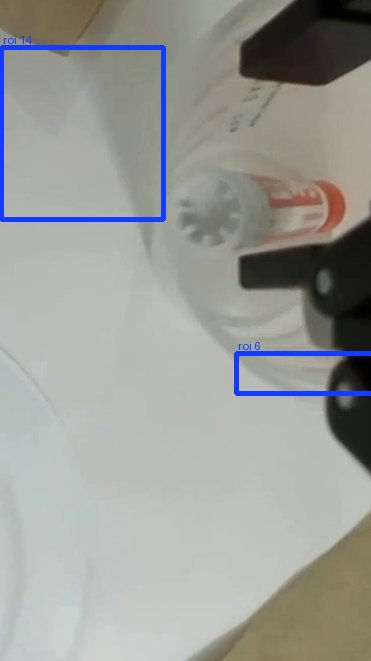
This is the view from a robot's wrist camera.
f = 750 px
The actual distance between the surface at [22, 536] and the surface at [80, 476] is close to 0.03 m.
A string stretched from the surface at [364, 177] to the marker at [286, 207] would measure 0.05 m.
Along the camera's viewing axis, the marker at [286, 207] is 0.23 m out.
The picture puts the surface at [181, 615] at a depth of 0.26 m.
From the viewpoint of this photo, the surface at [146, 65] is 0.25 m away.
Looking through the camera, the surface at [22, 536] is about 0.25 m away.
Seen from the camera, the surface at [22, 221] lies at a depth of 0.25 m.
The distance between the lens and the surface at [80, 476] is 0.25 m.
